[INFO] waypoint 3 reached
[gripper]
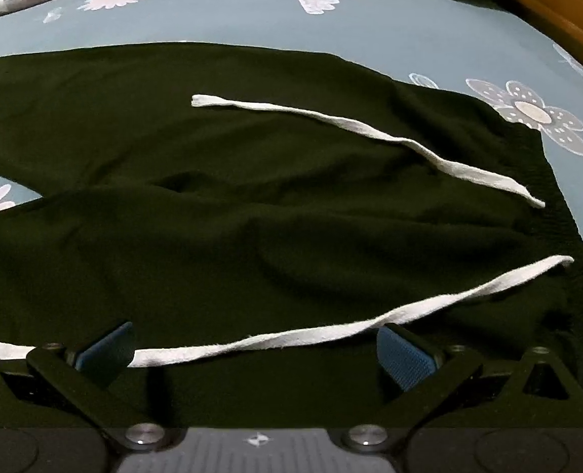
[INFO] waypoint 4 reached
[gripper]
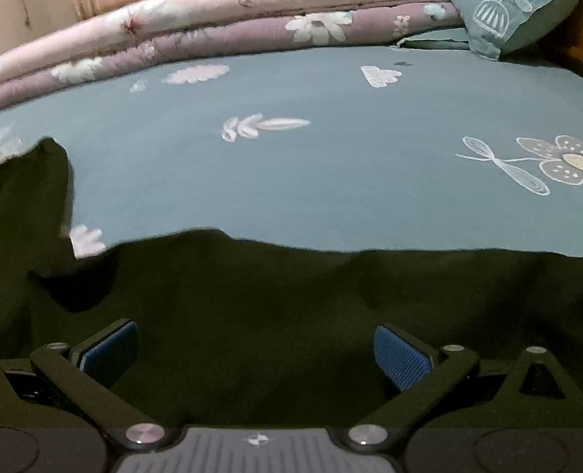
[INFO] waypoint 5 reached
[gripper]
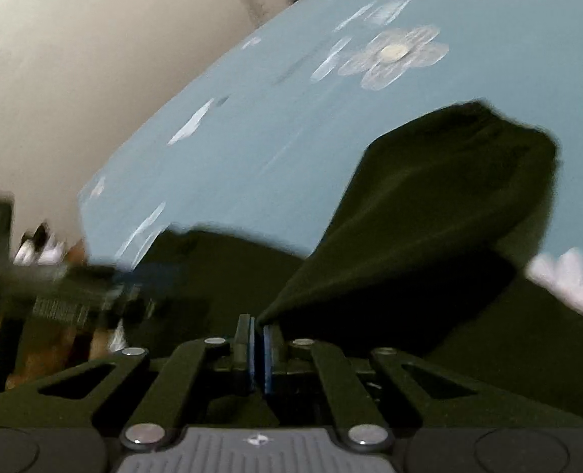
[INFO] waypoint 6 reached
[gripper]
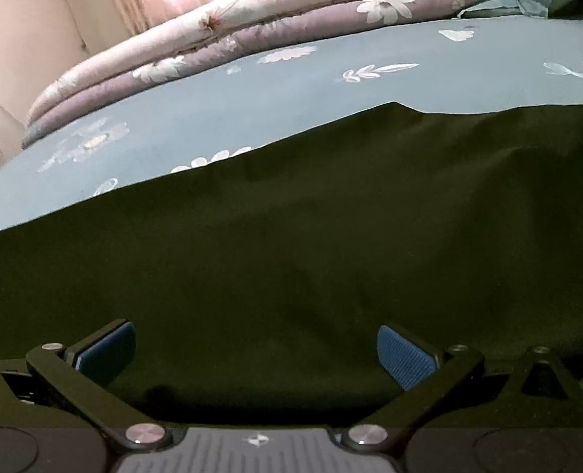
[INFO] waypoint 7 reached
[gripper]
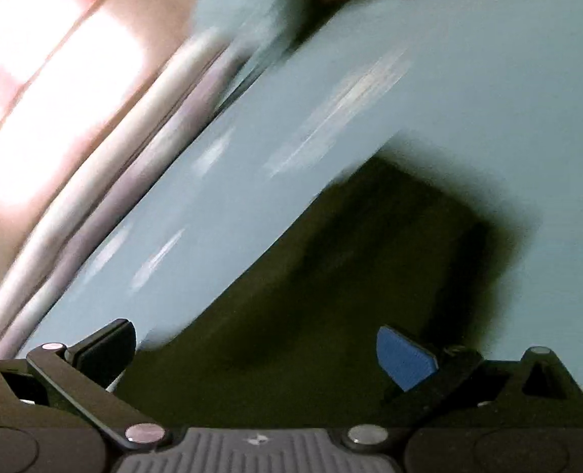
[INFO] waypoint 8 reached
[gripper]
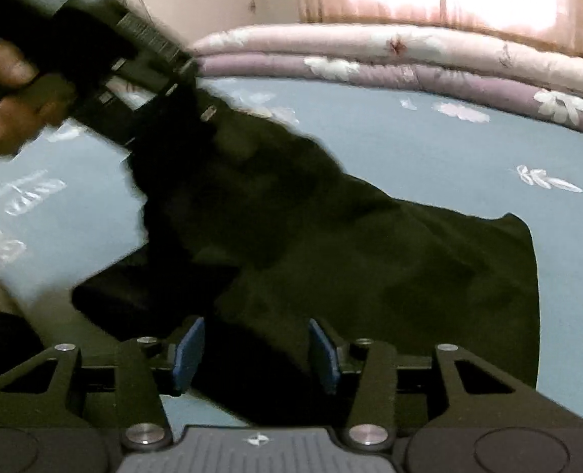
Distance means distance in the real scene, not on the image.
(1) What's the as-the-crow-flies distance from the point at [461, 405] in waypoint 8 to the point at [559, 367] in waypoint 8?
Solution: 0.253 meters.
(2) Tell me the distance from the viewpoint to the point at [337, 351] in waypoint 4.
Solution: 0.186 meters.
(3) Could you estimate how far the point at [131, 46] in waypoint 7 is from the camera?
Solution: 2.070 meters.
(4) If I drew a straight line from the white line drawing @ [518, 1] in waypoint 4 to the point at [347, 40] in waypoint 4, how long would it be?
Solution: 0.439 meters.
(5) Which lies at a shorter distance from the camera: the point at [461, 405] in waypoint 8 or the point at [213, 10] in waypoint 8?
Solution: The point at [461, 405] in waypoint 8.
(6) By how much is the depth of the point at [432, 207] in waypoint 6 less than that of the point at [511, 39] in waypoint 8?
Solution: 1.645 meters.
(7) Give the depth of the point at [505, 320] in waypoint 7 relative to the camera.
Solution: 0.163 meters.
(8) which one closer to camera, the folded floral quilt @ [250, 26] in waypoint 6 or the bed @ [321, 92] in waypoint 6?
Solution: The bed.
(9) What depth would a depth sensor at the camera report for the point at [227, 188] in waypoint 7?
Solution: 0.554 meters.
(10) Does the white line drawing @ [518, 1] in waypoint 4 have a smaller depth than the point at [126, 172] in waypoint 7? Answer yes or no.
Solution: Yes.
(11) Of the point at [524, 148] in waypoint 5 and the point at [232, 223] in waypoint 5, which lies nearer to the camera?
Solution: The point at [524, 148] in waypoint 5.
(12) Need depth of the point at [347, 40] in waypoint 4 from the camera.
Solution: 0.839 meters.
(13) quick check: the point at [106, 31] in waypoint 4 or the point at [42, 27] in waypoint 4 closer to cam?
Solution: The point at [106, 31] in waypoint 4.
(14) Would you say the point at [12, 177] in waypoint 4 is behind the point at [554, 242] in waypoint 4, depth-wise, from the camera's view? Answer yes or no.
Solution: Yes.
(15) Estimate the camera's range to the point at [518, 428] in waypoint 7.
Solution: 0.057 meters.
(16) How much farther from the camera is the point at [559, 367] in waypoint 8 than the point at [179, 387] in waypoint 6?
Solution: 0.067 meters.
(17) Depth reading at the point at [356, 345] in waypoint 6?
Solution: 0.154 meters.
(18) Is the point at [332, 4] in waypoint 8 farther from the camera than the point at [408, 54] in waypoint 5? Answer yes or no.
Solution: Yes.
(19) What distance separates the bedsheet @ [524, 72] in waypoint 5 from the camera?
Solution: 0.332 meters.
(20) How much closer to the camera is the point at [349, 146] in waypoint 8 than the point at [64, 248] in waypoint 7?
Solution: 0.416 meters.
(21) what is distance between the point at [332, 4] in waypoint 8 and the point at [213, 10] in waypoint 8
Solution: 0.867 meters.
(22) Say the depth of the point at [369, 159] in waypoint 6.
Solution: 0.269 meters.
